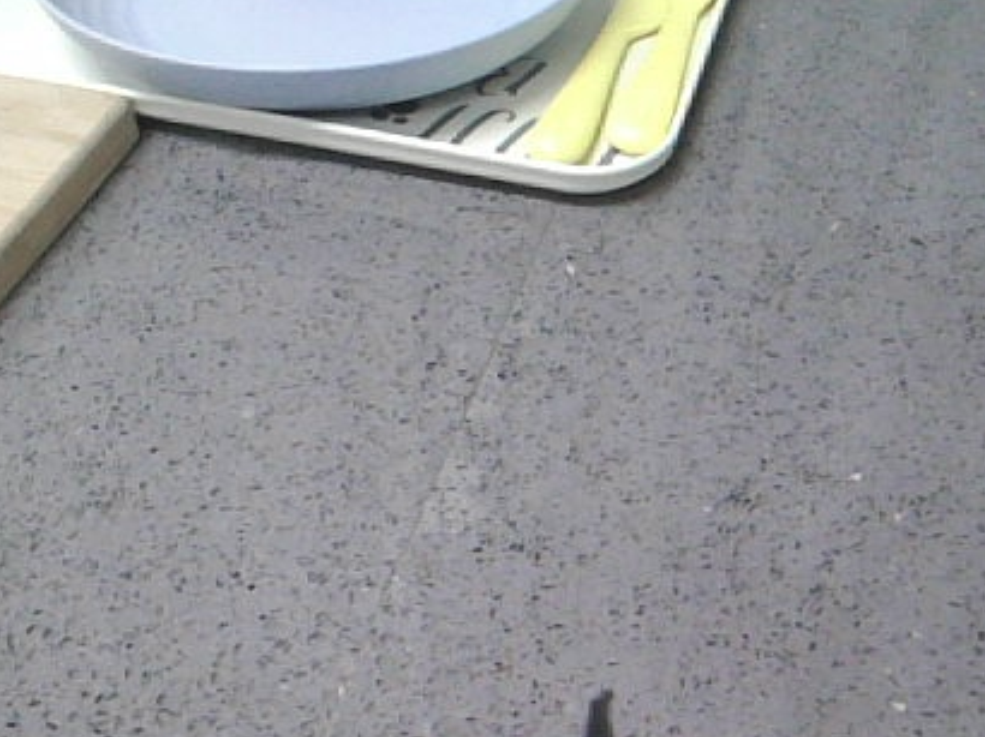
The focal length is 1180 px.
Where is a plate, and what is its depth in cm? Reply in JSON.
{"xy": [229, 39], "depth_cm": 46.8}
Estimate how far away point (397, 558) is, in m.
0.311
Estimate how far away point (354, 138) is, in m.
0.410
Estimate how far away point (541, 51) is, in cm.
46.2
